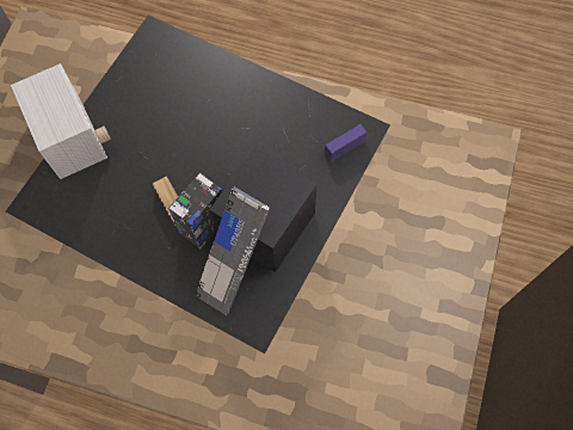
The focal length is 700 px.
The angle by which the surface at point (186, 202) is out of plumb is 90 degrees.
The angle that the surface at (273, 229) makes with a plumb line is 90 degrees.
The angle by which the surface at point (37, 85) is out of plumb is 90 degrees.
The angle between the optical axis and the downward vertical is 21 degrees.
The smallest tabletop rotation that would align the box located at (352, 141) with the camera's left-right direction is 33 degrees.
